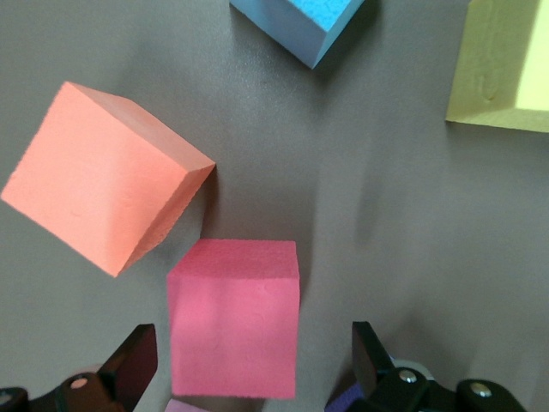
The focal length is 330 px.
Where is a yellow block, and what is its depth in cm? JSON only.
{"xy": [500, 89], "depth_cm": 14.5}
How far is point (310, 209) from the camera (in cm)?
20.1
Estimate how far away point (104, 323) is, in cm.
21.8
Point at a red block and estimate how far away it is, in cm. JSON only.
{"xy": [233, 289], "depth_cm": 14.3}
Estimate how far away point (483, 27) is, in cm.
16.3
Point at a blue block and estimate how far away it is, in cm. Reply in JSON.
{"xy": [305, 26], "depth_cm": 13.8}
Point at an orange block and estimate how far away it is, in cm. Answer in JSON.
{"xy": [105, 176], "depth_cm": 13.9}
